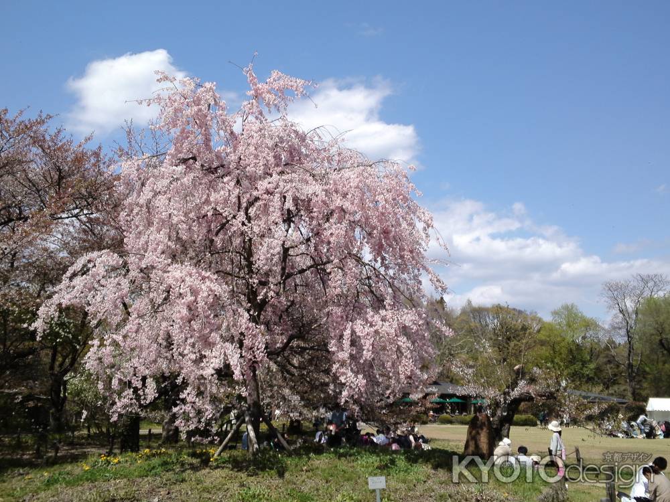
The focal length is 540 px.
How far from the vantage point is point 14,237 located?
48.6 ft

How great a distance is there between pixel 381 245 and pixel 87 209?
12259 millimetres

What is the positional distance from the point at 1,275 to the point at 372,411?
41.1 feet

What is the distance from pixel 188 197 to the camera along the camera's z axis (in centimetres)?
1164

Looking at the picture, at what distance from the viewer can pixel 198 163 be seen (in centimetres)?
1173

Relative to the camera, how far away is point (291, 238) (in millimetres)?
11562

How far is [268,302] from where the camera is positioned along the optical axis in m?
13.0

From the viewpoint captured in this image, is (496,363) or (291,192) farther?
(496,363)

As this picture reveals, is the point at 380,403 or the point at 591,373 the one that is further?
the point at 591,373

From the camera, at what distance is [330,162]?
12.8 meters

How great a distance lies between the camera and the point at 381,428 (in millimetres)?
14070

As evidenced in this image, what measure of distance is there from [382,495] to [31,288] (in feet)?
47.8

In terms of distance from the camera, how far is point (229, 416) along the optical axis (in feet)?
53.7

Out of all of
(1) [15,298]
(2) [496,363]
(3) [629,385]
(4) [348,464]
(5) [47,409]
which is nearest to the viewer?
(4) [348,464]

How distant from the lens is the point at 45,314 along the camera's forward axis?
1123 centimetres

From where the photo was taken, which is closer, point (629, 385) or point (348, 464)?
point (348, 464)

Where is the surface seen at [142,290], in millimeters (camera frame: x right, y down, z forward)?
(-4835, 1001, 13523)

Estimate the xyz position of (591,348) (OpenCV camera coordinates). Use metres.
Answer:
(27.38, 10.42, 57.56)

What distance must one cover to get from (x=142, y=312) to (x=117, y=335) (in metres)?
0.67

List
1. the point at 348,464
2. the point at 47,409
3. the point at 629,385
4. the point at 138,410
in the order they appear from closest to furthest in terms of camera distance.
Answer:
the point at 348,464 < the point at 138,410 < the point at 47,409 < the point at 629,385

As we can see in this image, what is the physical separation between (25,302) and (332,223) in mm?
10585

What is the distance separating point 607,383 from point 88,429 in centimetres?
5030

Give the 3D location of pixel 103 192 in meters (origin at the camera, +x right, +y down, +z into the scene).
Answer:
(-8.08, -2.05, 18.81)
